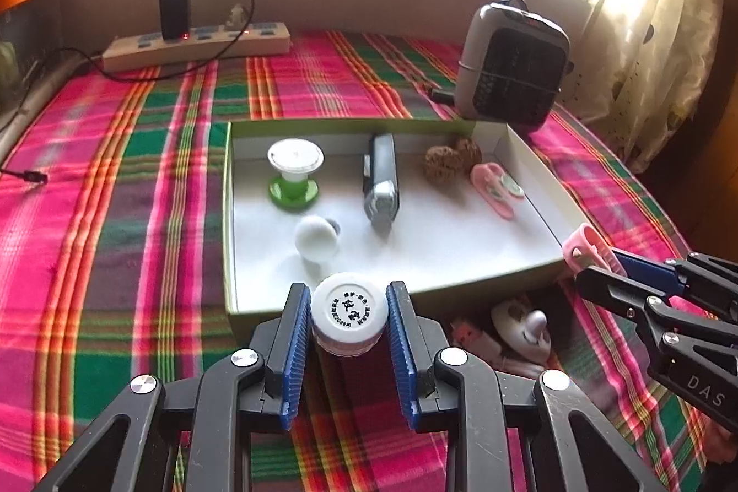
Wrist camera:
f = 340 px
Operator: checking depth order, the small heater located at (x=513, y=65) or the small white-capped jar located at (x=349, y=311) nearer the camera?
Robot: small white-capped jar
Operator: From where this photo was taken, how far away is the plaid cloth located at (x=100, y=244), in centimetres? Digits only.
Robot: 17.4
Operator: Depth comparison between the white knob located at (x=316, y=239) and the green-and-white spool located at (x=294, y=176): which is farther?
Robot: green-and-white spool
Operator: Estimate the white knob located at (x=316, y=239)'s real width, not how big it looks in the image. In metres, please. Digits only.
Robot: 0.024
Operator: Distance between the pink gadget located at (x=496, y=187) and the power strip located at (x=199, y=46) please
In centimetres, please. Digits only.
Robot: 37.1
